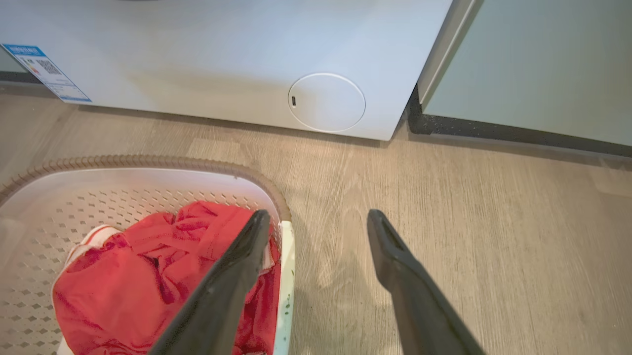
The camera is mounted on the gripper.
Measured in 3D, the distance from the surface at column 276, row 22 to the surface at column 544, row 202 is 50 cm.
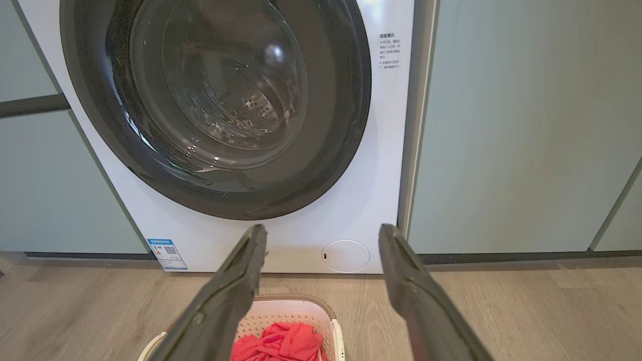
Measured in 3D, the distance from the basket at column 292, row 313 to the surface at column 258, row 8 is 50 cm.
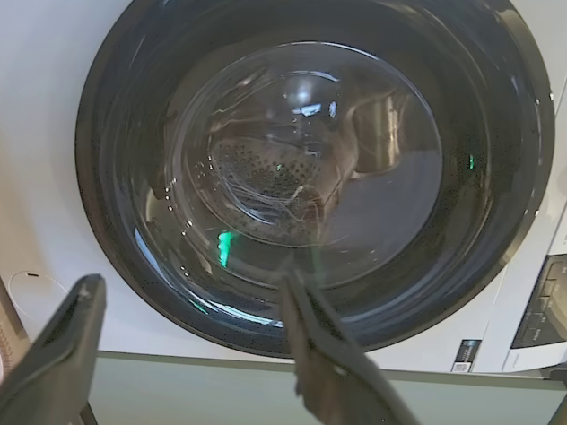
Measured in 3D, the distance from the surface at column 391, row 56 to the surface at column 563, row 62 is 14 cm.
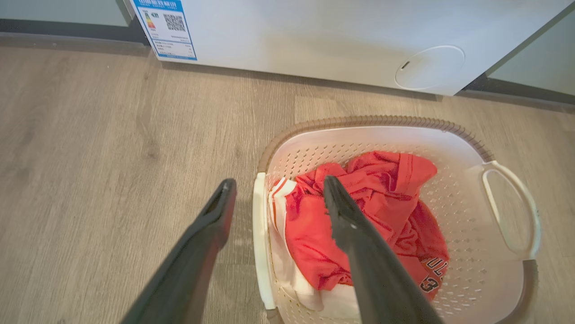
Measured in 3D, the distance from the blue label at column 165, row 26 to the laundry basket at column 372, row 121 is 33 cm.
